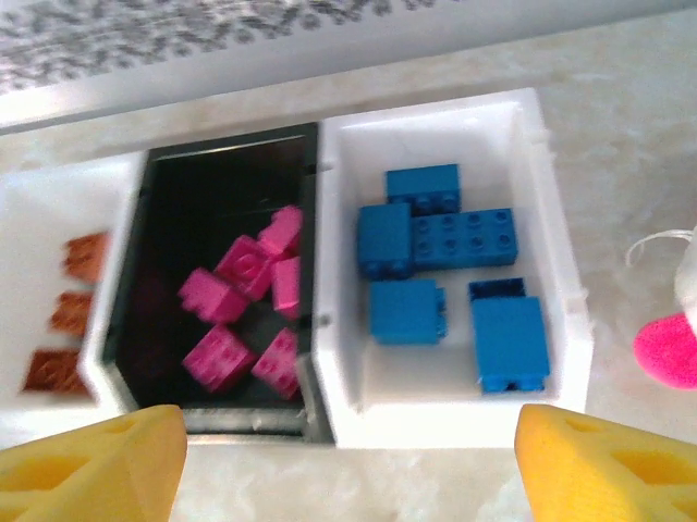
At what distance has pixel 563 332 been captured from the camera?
18.7 cm

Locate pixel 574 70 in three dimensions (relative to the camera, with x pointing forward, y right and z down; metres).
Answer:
(0.323, 0.172, -0.149)

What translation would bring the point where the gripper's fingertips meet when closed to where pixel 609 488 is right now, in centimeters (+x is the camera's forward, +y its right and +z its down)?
(-3.1, 3.8, -0.2)

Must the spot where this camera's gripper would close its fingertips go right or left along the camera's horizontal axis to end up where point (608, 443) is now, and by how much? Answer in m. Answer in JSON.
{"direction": "right", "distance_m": 0.043}

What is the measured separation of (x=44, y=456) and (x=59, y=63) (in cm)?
43.8

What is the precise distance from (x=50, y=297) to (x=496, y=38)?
415 mm

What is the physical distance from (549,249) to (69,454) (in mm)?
193

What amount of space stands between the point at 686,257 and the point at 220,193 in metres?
0.285

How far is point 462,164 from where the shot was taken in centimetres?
27.7

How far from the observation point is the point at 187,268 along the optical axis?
0.296 metres

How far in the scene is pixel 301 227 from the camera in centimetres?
23.1

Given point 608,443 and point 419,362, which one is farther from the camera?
point 419,362

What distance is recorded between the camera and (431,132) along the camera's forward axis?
251mm

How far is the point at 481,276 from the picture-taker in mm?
274

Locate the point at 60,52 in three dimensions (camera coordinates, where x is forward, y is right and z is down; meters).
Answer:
(0.375, -0.255, -0.189)

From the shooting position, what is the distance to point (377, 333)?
24.3 centimetres

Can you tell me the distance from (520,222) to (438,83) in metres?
0.157

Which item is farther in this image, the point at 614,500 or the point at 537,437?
the point at 537,437

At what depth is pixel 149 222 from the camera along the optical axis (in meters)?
0.262

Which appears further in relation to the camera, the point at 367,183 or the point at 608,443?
the point at 367,183

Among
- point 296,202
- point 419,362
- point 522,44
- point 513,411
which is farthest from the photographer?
point 522,44

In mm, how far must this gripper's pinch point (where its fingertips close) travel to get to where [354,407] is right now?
131

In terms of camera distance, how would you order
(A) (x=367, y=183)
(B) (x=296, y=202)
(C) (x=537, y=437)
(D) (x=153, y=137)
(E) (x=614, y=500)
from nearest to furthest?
(E) (x=614, y=500) < (C) (x=537, y=437) < (A) (x=367, y=183) < (B) (x=296, y=202) < (D) (x=153, y=137)

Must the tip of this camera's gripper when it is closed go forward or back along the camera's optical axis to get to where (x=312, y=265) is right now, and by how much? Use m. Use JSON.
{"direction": "forward", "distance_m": 0.127}

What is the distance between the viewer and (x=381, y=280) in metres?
0.275

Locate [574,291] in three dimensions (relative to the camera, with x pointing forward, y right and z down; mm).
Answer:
(187, 99, 12)

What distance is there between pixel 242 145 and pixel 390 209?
10.0 cm
